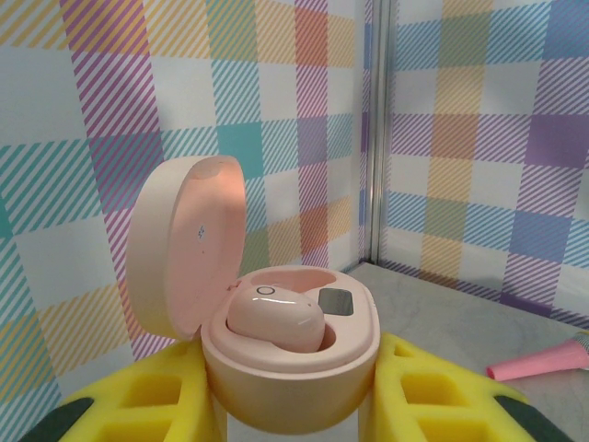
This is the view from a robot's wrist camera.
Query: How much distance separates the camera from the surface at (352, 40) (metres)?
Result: 0.71 metres.
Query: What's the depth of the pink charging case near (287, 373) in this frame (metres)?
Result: 0.06 metres.
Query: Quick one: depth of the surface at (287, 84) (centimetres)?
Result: 61 centimetres.
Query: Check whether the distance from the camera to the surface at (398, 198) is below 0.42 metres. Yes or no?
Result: No.
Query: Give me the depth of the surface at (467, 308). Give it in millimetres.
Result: 665 millimetres.
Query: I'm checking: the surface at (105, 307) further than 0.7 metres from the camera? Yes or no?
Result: No.
